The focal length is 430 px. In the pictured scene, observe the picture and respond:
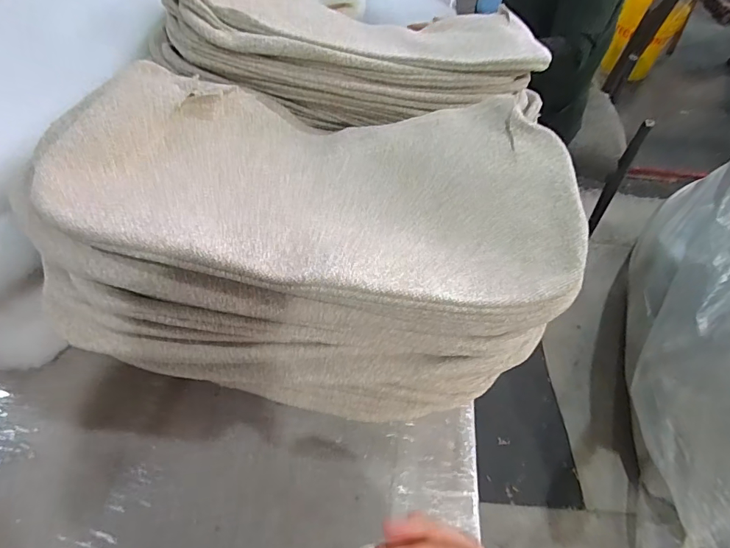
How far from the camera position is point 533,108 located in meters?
0.642

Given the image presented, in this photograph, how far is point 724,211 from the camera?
963 millimetres

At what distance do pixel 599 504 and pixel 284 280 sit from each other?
127.1 cm

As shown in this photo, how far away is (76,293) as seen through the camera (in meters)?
0.370

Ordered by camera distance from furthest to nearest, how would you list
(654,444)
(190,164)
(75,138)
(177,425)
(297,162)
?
(654,444), (177,425), (297,162), (190,164), (75,138)

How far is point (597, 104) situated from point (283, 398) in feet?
5.381

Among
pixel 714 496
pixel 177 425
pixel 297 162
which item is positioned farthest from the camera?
pixel 714 496

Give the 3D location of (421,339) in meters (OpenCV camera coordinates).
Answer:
(0.047, 0.055, 0.356)

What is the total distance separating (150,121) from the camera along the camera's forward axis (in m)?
0.397

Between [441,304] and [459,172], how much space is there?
0.153 metres

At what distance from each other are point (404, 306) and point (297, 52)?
1.096 ft

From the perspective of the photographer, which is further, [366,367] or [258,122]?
[258,122]

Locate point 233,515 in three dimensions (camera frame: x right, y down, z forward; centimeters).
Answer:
(-14.0, 25.7, 45.5)

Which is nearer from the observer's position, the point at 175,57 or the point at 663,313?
the point at 175,57

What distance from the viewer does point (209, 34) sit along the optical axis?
0.476m

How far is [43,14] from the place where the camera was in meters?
0.549

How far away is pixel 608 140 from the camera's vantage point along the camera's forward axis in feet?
5.111

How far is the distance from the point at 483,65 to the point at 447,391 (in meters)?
0.372

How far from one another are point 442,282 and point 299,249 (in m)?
0.116

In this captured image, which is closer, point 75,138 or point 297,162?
point 75,138

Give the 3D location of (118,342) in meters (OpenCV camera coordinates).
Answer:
(-0.219, 0.061, 0.378)

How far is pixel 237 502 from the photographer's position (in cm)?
46.1

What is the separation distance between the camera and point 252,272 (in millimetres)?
304
